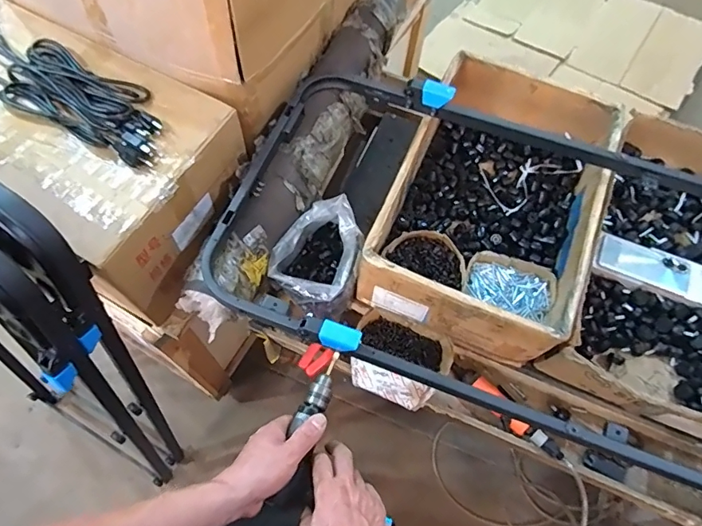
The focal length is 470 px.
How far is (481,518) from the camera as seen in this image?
50.93 inches

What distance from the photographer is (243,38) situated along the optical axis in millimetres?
716

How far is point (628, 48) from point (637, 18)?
247 mm

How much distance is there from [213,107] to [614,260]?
786mm

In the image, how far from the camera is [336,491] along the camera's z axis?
52.2 cm

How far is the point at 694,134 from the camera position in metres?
0.981

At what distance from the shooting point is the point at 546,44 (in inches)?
82.91

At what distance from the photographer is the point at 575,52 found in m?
2.090

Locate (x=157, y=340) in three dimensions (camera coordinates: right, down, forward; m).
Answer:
(-0.377, 0.153, 0.891)

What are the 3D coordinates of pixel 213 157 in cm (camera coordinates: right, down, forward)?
(-22.8, -17.5, 77.5)

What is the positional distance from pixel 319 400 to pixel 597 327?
0.577 metres

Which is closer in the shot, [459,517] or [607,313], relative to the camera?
[607,313]

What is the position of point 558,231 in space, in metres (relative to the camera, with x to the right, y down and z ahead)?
(0.413, -0.062, 0.950)

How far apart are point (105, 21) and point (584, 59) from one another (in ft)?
6.473

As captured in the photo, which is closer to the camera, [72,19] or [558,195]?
[72,19]

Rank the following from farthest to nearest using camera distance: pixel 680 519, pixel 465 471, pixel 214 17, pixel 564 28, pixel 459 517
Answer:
pixel 564 28, pixel 465 471, pixel 459 517, pixel 680 519, pixel 214 17

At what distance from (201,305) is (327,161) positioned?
351 millimetres

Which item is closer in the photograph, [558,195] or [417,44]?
[558,195]

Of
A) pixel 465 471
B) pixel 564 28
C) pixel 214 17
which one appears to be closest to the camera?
pixel 214 17

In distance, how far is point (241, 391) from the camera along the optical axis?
1.505m

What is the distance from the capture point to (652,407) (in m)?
0.749

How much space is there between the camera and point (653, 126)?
996mm

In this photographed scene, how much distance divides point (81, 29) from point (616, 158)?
95.0 cm
